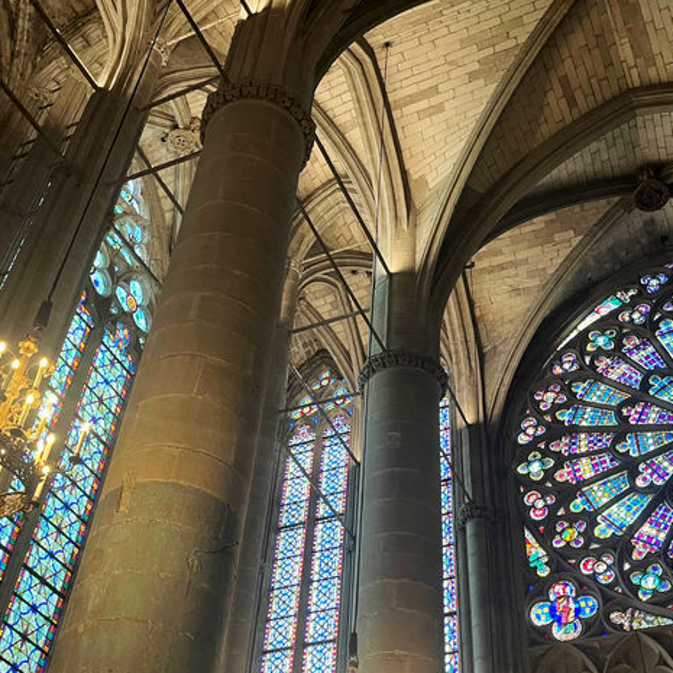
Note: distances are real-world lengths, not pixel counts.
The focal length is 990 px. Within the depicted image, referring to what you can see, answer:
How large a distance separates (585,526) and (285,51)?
963 cm

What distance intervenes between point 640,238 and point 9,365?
13.3 metres

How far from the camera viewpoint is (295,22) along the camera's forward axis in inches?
395

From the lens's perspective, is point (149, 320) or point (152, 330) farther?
point (149, 320)

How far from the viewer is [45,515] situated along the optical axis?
13813 millimetres

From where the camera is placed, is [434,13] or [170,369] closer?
[170,369]

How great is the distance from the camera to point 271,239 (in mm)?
7913

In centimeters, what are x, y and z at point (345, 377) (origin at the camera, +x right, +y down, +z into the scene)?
(17, 79, 1911)

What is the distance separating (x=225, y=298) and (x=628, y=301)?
12643 mm

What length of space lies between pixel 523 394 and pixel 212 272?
1138 centimetres

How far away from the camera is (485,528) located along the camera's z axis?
15858 mm

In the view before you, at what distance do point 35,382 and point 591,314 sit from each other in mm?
12761

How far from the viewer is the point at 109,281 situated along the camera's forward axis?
16.8 meters

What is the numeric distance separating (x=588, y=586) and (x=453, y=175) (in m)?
6.60

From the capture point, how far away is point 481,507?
16.1 meters

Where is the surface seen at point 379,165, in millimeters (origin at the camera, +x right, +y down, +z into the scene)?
(625, -2447, 14296)

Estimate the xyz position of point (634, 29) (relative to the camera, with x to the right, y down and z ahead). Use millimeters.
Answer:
(4397, -4519, 14688)

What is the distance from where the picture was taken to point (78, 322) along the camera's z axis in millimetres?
15738

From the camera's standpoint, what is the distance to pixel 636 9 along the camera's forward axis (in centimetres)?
1447

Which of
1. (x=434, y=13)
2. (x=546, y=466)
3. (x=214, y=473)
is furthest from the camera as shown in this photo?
(x=546, y=466)

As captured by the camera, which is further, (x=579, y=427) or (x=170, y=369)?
(x=579, y=427)

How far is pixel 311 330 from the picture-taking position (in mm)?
19737

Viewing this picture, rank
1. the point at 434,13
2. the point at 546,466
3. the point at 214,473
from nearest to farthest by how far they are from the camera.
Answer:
the point at 214,473 → the point at 434,13 → the point at 546,466
